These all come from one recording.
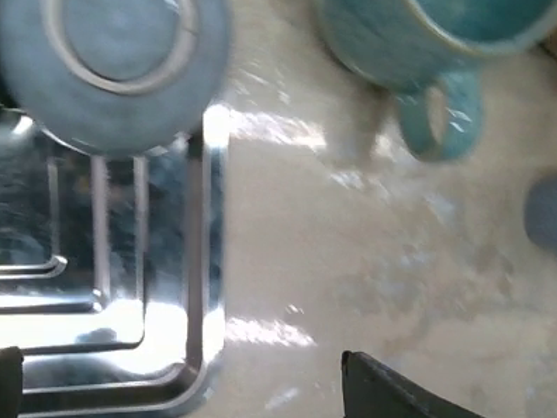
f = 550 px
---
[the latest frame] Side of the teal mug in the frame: right.
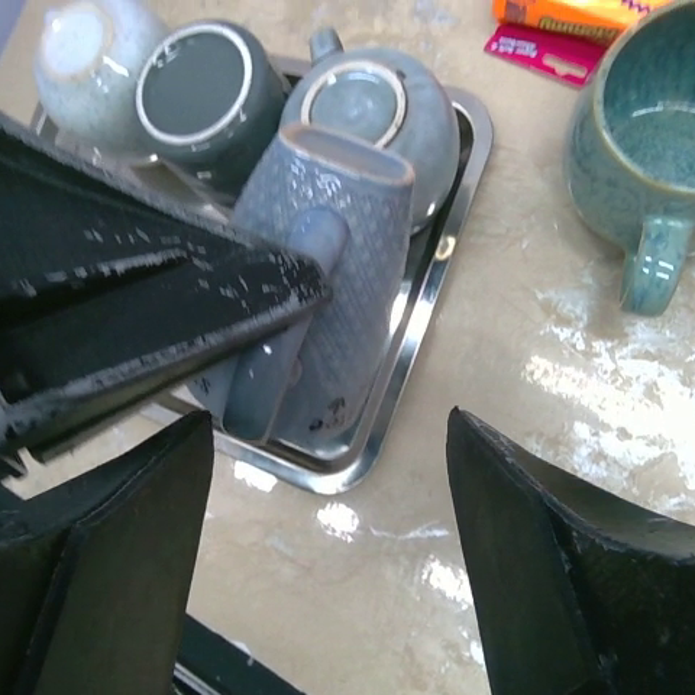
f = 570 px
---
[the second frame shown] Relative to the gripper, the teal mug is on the right.
